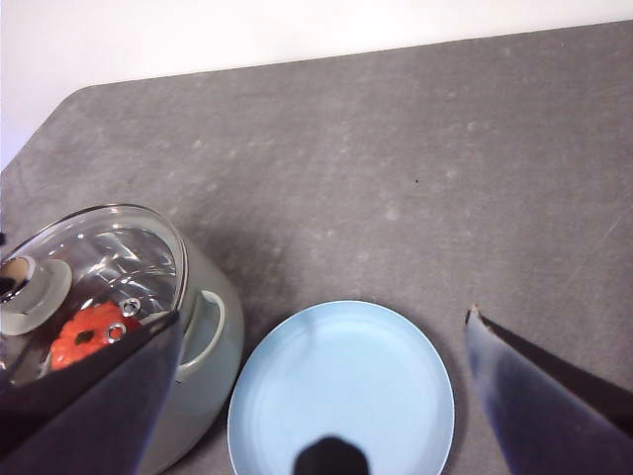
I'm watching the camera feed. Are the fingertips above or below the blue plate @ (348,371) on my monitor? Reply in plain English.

In the photo, the fingertips are above the blue plate @ (348,371).

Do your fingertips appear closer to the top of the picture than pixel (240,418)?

Yes.

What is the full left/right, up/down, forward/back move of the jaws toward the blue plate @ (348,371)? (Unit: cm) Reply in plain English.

The move is 2.4 centimeters right, 19.9 centimeters down and 23.1 centimeters forward.

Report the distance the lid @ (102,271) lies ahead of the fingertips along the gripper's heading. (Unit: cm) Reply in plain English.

31.3 centimeters more.

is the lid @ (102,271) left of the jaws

yes

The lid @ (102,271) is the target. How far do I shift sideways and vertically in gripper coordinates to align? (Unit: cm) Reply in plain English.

The alignment correction needed for the lid @ (102,271) in the end effector's frame is 23.4 centimeters left and 13.4 centimeters down.

